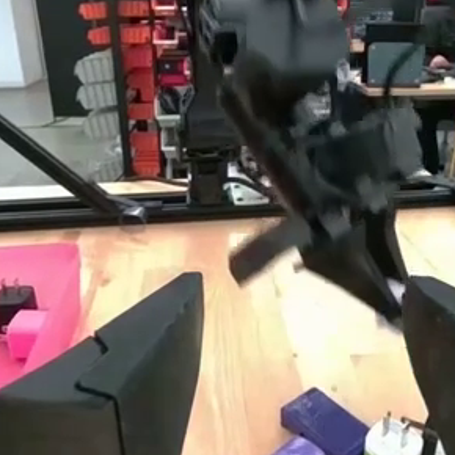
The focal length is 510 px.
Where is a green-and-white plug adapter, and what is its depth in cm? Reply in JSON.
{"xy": [394, 443], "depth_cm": 29.7}
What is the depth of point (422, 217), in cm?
69.2
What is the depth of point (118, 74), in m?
2.52
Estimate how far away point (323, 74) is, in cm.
29.1
